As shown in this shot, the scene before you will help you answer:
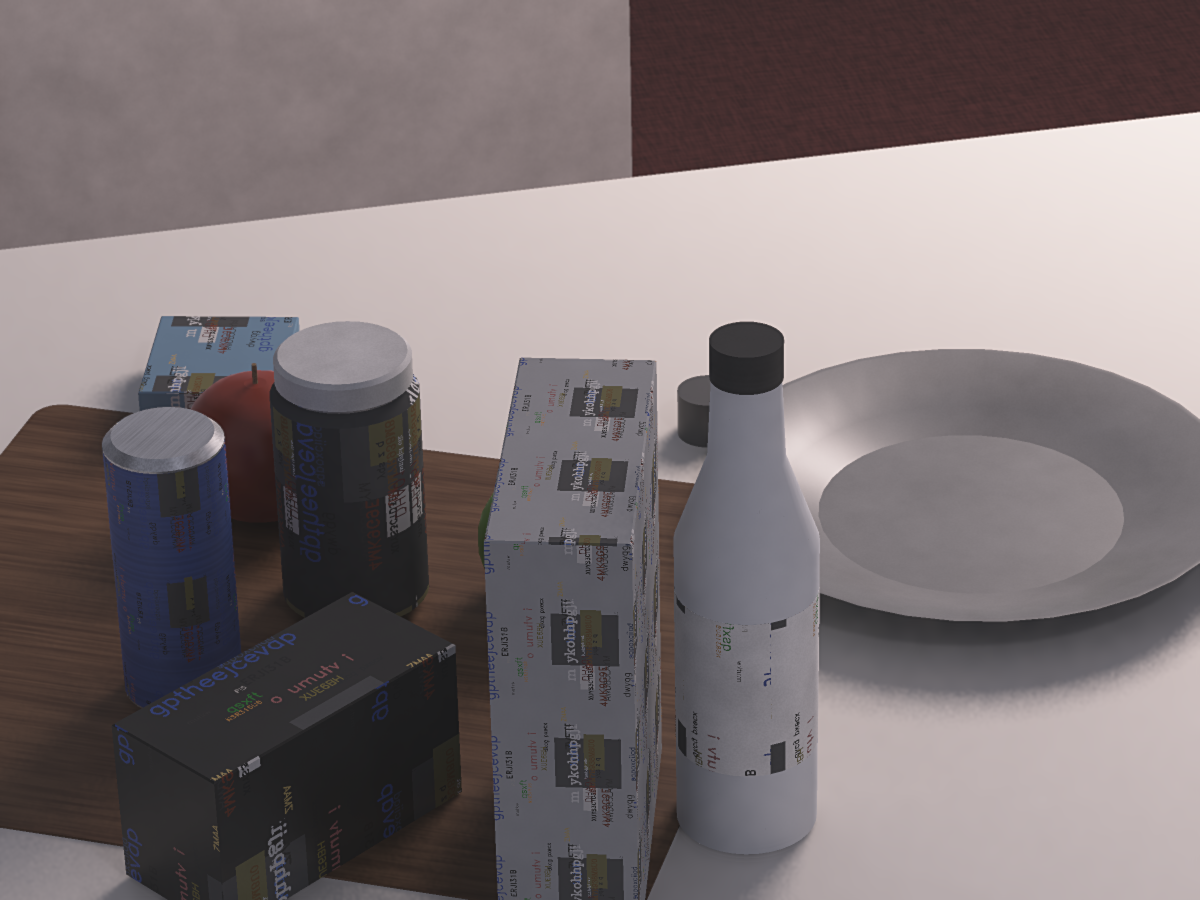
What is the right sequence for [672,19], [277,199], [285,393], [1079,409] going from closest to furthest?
[285,393] → [1079,409] → [277,199] → [672,19]

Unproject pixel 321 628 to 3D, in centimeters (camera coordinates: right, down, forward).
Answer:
(-11.8, 7.6, 168.9)

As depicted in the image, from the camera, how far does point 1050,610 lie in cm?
179.5

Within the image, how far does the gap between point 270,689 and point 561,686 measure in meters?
0.156

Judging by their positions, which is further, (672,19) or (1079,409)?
(672,19)

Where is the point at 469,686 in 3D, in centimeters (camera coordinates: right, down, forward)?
(-5.9, 10.6, 178.8)

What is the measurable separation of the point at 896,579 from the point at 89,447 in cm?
41.7

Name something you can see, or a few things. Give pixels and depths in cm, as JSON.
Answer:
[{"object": "box", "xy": [575, 631], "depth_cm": 153.9}]

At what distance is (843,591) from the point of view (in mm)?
1814

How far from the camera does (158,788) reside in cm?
162.4

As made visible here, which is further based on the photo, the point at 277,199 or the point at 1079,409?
the point at 277,199

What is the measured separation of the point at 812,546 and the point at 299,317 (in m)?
0.546

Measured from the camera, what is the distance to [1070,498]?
191.0 cm

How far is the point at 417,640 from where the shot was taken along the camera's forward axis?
1680 millimetres

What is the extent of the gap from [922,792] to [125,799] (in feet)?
1.122

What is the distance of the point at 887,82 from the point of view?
3821 millimetres

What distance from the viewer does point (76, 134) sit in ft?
11.271

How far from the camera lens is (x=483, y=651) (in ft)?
5.945
